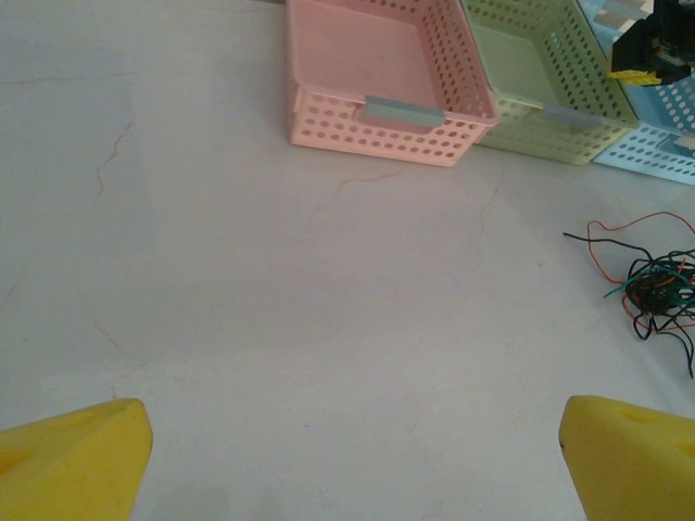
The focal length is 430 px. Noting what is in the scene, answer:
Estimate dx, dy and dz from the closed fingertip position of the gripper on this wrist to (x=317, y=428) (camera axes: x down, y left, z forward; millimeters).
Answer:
(89, 24, 221)

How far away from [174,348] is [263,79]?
30.8cm

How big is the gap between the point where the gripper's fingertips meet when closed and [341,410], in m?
0.24

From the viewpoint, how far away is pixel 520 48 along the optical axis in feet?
2.15

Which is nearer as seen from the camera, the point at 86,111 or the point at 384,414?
the point at 384,414

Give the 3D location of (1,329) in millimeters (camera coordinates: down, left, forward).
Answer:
(47, 235, 286)

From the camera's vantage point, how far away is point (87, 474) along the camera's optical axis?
0.244 feet

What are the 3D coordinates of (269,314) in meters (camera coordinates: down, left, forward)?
(0.044, 0.063, 0.346)

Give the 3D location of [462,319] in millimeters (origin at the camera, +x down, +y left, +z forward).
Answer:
(55, -106, 396)

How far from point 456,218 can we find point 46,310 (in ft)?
1.22

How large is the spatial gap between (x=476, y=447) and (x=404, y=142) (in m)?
0.30

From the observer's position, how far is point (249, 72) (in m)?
0.47

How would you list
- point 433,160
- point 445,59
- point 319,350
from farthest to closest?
point 445,59, point 433,160, point 319,350

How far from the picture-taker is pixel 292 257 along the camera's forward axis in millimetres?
376

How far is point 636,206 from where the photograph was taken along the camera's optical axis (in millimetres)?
558

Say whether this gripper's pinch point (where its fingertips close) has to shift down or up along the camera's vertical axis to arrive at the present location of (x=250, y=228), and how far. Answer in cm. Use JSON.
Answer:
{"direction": "up", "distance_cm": 6.3}

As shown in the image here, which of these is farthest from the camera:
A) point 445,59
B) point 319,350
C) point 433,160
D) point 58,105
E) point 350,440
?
point 445,59

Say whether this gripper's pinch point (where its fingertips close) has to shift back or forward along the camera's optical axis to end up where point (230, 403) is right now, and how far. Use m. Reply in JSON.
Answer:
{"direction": "forward", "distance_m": 0.212}

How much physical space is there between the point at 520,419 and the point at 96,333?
34.4cm

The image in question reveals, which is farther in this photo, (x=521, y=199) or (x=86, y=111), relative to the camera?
(x=521, y=199)

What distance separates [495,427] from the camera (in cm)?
35.5

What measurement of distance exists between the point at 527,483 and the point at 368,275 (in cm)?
21.4

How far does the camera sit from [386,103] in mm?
391

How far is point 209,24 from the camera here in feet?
1.60

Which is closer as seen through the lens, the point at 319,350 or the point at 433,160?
the point at 319,350

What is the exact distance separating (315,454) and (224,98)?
0.35m

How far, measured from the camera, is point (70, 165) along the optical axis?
357 millimetres
